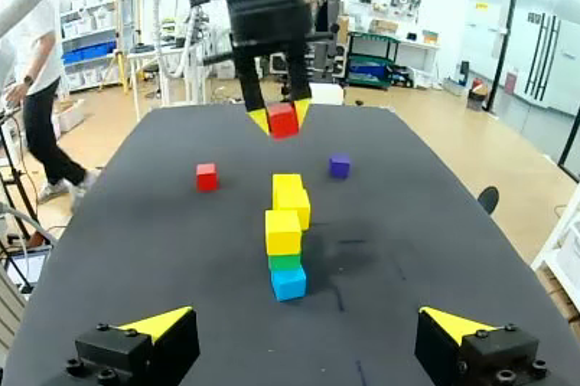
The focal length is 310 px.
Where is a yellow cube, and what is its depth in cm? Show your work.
Pixel: (282, 223)
Edges: (283, 211), (283, 254)
Size in the image = 254 - 211 = 43 px
Real size ≈ 4.0 cm
Depth = focal length × real size / size in the image = 310 × 4.0 / 43 = 28.8 cm
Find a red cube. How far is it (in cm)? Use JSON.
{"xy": [208, 179], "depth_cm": 44.0}
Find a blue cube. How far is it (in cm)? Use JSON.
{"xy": [287, 281], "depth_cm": 29.2}
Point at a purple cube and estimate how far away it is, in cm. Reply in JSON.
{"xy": [339, 164], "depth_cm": 49.6}
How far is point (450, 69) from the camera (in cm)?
446.9
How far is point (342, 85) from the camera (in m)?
3.772
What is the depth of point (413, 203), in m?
0.473
